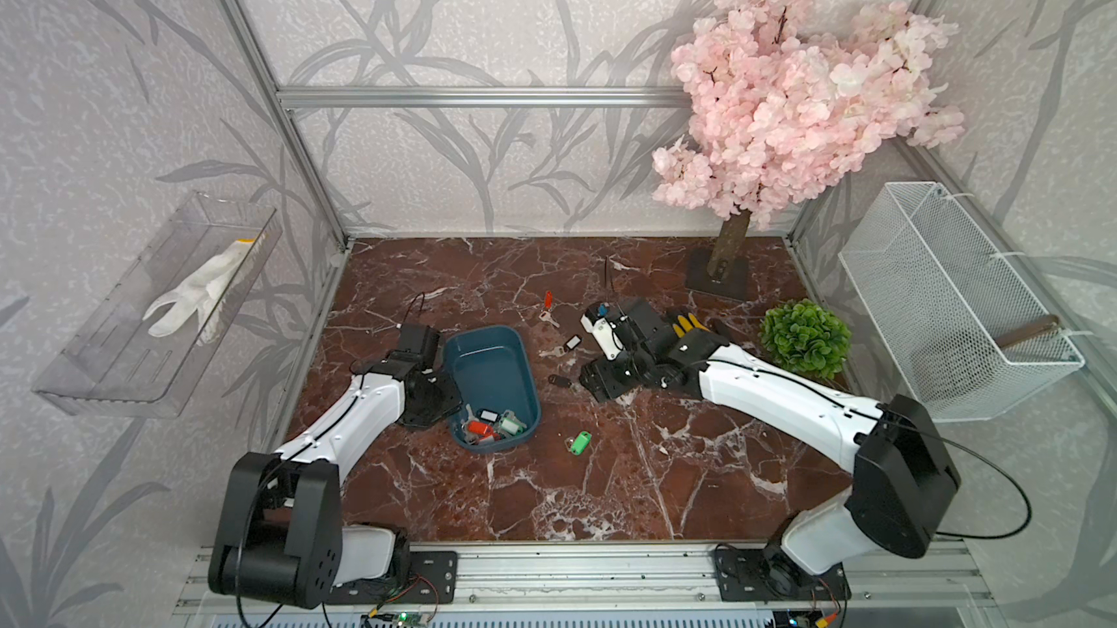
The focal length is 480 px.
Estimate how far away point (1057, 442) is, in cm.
64.0
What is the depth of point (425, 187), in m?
1.16
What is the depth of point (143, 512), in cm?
67.3
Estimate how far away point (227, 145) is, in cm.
85.2
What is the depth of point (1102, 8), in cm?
59.2
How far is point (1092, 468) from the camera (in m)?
0.60
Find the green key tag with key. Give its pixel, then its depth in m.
(578, 446), 0.888 m
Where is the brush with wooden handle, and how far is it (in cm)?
(1054, 323), 60.6 cm
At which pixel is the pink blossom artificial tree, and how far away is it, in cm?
(786, 91), 62.9 cm
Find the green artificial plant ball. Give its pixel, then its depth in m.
(807, 332), 0.877 m
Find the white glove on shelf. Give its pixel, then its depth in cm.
(206, 293), 64.4 cm
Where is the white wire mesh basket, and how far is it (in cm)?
(975, 347), 61.7 cm
